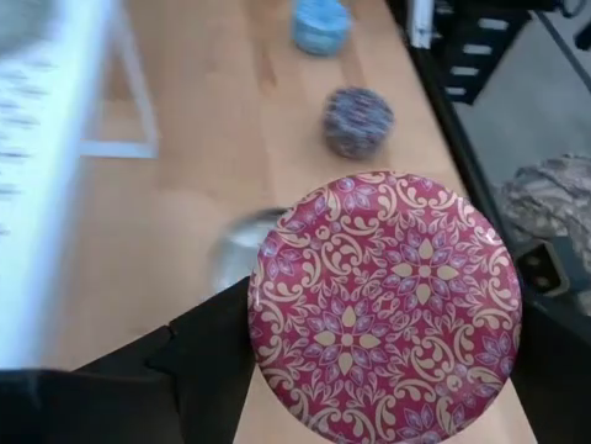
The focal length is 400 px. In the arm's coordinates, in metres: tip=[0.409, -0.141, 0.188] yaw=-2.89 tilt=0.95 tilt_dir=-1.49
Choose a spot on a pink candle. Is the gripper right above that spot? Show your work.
Pink candle: at (383, 306)
Spot straight below the gripper: (376, 295)
Gap right in the picture ~ -0.005 m
Gap up in the picture ~ -0.012 m
Picture right, in the arm's axes = (cos(yaw), sin(yaw)) = (cos(-2.89), sin(-2.89)) = (-0.969, -0.249)
Picture up, in the arm's axes = (-sin(yaw), cos(yaw)) = (0.249, -0.969)
Move = gap right * picture right + gap up * picture up = -0.005 * (-0.969, -0.249) + (-0.012) * (0.249, -0.969) = (0.002, 0.013) m
Target = tip + move = (0.409, -0.141) + (0.002, 0.013) = (0.411, -0.128) m
Length of the move = sqrt(0.002**2 + 0.013**2) = 0.013 m
Lined up (within 0.02 m)? 0.013 < 0.02, so yes
